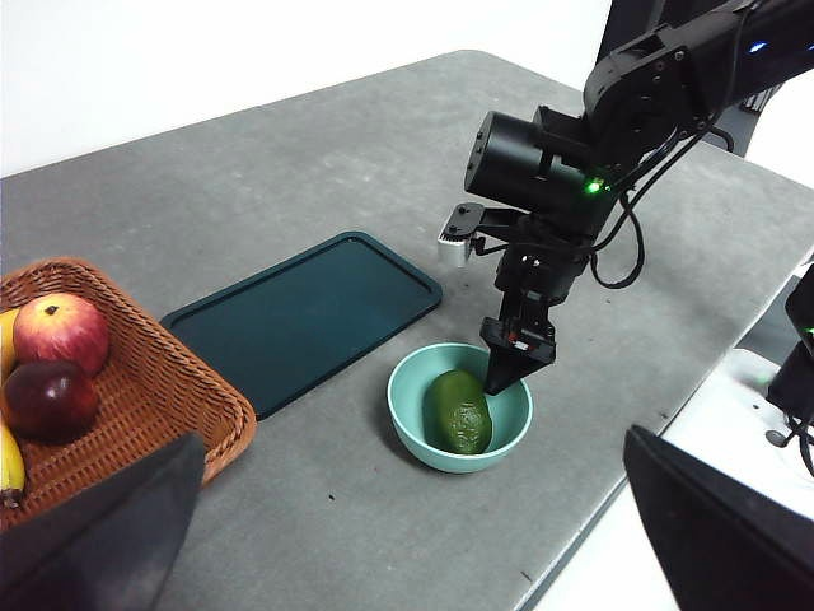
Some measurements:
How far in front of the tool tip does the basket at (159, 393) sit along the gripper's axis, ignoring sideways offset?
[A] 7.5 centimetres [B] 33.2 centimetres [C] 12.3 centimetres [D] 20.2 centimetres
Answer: B
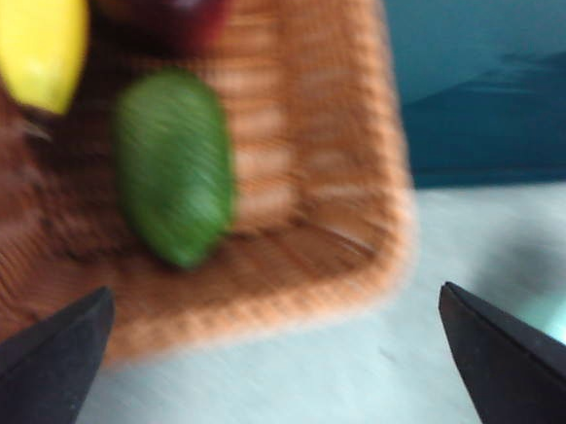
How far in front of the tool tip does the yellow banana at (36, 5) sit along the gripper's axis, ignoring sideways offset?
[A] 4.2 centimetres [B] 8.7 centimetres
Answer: B
